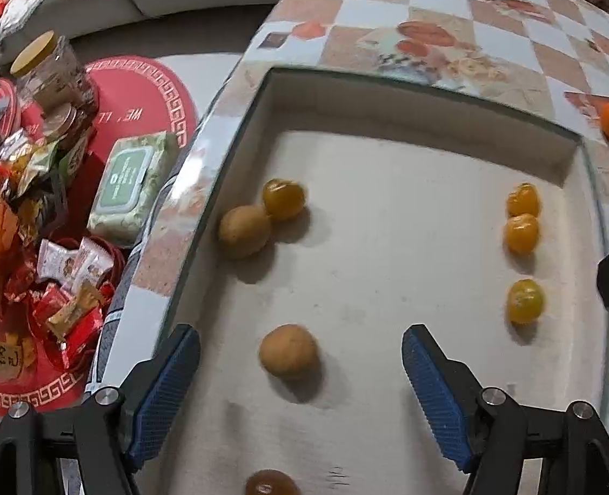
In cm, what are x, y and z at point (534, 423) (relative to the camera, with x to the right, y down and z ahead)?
(6.1, 4.7, 6.3)

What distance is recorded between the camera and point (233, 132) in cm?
21.0

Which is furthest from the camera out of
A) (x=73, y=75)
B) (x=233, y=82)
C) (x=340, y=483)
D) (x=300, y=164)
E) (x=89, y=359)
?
(x=73, y=75)

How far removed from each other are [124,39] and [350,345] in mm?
1687

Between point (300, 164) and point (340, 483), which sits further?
point (300, 164)

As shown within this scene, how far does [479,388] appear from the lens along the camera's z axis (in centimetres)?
7.8

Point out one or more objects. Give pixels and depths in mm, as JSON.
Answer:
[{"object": "red round mat", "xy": [146, 109], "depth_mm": 500}, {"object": "orange-yellow fruit", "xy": [284, 199], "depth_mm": 165}, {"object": "white tray", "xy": [406, 99], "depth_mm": 180}, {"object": "round brown fruit", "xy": [288, 351], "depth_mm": 131}, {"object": "amber disc", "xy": [272, 493], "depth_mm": 110}]

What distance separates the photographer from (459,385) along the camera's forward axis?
0.080 meters

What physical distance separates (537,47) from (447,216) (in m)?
0.250

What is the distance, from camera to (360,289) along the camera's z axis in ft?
0.528

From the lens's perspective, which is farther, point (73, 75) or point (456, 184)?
point (73, 75)

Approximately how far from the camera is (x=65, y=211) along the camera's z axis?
35.6 centimetres

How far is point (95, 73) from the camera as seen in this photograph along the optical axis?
0.576 m

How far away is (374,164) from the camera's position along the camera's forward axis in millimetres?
188

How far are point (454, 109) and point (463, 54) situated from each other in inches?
4.13

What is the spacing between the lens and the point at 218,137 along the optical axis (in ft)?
0.688

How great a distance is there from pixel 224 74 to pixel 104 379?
107.9 centimetres

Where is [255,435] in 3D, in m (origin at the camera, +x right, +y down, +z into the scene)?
(-0.023, 0.088, 0.138)
